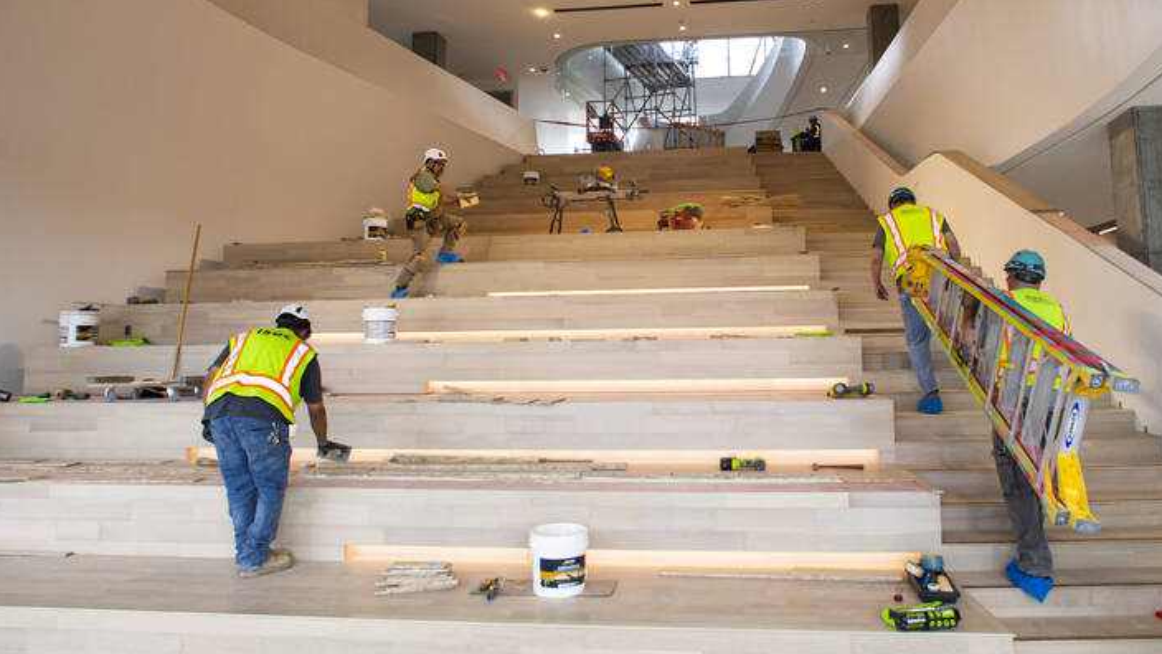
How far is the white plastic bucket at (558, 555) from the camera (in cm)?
356.6
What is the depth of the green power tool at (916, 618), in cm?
314.1
